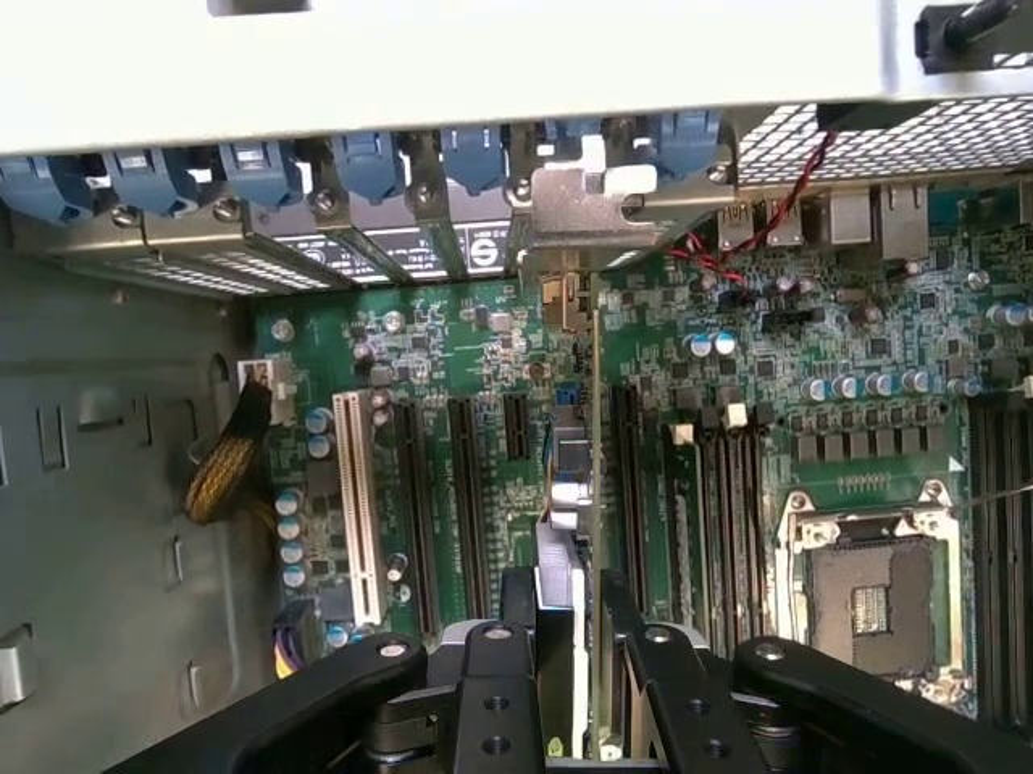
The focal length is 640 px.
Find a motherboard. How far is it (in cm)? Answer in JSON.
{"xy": [812, 411], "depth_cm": 24.7}
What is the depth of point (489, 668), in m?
0.095
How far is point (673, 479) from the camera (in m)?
0.246
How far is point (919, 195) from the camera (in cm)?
21.1
